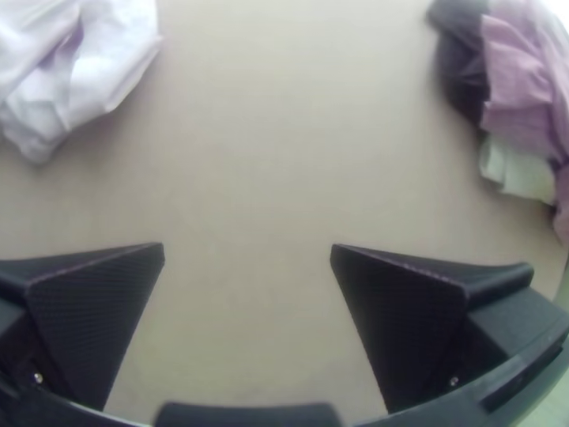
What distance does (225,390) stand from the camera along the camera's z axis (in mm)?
209

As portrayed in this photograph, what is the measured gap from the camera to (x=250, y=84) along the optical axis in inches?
8.08

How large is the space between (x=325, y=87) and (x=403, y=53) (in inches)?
3.55

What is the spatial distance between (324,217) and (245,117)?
101mm

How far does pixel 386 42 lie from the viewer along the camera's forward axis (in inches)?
7.99

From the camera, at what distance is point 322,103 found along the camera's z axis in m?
0.205

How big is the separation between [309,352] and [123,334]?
173mm

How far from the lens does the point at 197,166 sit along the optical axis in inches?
8.15

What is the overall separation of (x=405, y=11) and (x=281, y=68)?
6.11 inches

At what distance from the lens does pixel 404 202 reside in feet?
0.673

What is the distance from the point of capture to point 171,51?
0.674 ft

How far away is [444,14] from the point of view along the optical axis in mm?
193

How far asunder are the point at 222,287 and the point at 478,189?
24.1 centimetres

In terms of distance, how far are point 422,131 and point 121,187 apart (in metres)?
0.267

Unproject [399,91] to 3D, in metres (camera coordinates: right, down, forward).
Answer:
(0.103, -0.101, 0.204)

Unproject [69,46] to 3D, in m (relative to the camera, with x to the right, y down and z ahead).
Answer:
(-0.254, -0.195, 0.200)

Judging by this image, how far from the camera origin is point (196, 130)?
206 millimetres

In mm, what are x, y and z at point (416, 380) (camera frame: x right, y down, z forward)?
(38, 47, 58)
